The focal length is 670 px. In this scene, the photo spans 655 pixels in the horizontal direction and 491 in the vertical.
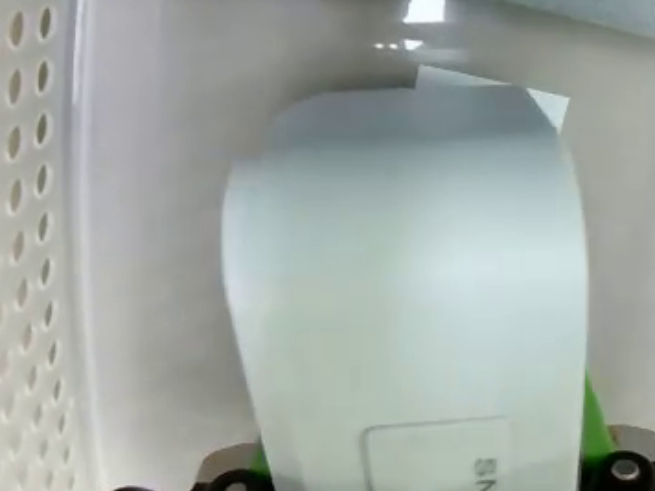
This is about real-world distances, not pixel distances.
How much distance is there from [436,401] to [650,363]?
4.59 inches

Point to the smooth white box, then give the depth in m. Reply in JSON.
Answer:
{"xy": [407, 353], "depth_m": 0.083}

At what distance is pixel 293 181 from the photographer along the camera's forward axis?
0.273ft

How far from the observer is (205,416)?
0.19 m

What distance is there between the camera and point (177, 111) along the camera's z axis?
0.16 meters

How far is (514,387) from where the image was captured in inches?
3.32

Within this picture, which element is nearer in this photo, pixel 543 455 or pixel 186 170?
pixel 543 455

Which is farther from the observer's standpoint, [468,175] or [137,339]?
[137,339]

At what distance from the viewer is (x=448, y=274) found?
0.08 meters

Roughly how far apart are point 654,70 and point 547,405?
97 mm

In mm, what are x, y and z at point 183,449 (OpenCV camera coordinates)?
(-44, 62, 195)

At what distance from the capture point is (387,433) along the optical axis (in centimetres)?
8.9

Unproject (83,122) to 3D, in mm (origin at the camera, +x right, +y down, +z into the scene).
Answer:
(-62, -30, 158)

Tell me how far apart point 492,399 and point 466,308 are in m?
0.01

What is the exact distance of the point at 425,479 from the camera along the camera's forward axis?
0.09 metres

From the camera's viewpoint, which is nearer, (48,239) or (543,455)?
(543,455)

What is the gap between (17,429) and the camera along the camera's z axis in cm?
15.5
